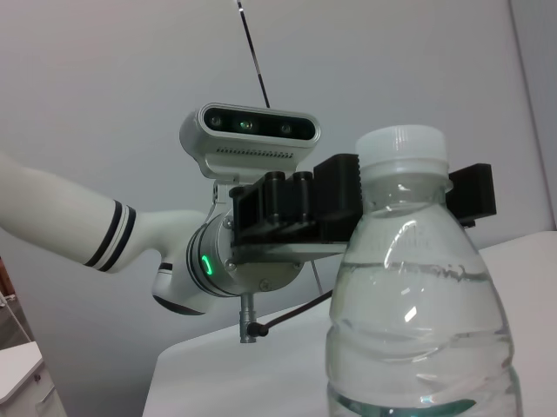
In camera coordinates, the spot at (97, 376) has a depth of 76 centimeters.
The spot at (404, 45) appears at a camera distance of 72 centimeters.
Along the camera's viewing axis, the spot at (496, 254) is 74 centimeters out.
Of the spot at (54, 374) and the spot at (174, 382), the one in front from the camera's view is the spot at (174, 382).
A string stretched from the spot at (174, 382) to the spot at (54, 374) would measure 23 centimeters.
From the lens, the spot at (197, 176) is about 73 centimeters away.
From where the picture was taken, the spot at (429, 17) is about 72 centimeters away.
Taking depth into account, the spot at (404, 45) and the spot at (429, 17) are 5 centimeters apart.
